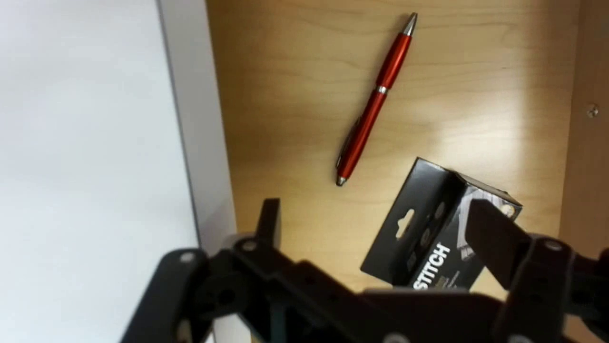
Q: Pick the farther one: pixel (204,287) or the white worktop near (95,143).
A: the white worktop near (95,143)
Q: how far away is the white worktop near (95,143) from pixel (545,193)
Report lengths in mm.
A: ~289 millimeters
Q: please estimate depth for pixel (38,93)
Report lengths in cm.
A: ~12.6 centimeters
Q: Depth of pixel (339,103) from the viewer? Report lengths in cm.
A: ~26.8 centimeters
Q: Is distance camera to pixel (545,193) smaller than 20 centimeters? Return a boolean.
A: false
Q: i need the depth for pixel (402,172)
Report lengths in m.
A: ~0.274 meters
